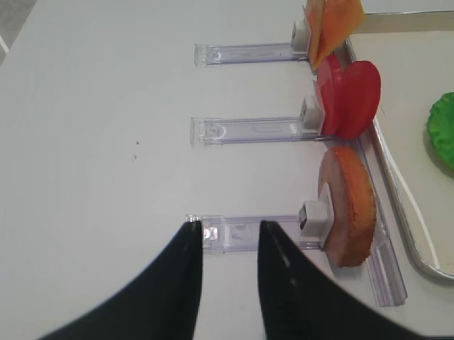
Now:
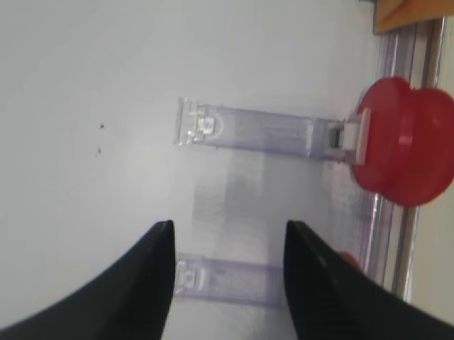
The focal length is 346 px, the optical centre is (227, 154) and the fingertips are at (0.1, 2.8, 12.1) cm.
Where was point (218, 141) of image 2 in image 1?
[223, 139]
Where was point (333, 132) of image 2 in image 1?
[302, 114]
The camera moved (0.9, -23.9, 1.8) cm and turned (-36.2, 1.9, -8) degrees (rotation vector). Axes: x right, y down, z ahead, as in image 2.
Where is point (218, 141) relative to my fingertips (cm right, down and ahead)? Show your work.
In image 1: (223, 139)
Lens distortion: small
With the camera's turn undone = (223, 139) rotated by (36.2, -1.9, 8) degrees = (230, -124)
Disparity in y = -124 - 141 = -265 px
Pixels from centre = -124 - 154 = -278 px
Depth = (focal length * move down - pixels from centre * move ahead) / disparity = (346 * (-23.9) - (-278) * 1.8) / (-265) = (-8269.4 - (-500.4)) / (-265) = -7769 / (-265) = 29.3 cm
Right of the camera = (x - centre x) * depth / focal length = (218 - 227) * 29.3 / 346 = -0.8 cm
Down from the camera = (y - centre y) * depth / focal length = (141 - 154) * 29.3 / 346 = -1.1 cm
Offset = (right, down, depth) - fingertips = (-0.8, -1.1, 29.3) - (0.1, 2.8, 12.1) = (-0.9, -3.9, 17.2) cm
Between the fingers? no
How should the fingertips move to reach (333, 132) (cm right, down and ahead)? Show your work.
In image 1: (302, 114)
Lens distortion: small
With the camera's turn undone = (302, 114) rotated by (36.2, -1.9, 8) degrees = (338, -147)
Disparity in y = -147 - 132 = -279 px
Pixels from centre = -147 - 154 = -301 px
Depth = (focal length * move down - pixels from centre * move ahead) / disparity = (346 * (-23.9) - (-301) * 1.8) / (-279) = (-8269.4 - (-541.8)) / (-279) = -7727.6 / (-279) = 27.7 cm
Right of the camera = (x - centre x) * depth / focal length = (333 - 227) * 27.7 / 346 = 8.5 cm
Down from the camera = (y - centre y) * depth / focal length = (132 - 154) * 27.7 / 346 = -1.8 cm
Offset = (right, down, depth) - fingertips = (8.5, -1.8, 27.7) - (0.1, 2.8, 12.1) = (8.4, -4.6, 15.6) cm
Between the fingers? no
